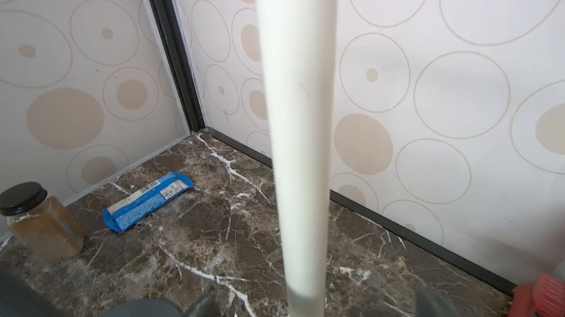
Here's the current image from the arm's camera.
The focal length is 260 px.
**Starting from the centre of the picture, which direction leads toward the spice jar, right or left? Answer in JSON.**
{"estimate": "left"}

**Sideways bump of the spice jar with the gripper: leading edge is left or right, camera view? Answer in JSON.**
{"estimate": "left"}

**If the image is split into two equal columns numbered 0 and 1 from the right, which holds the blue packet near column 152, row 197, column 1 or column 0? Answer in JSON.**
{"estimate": "column 1"}

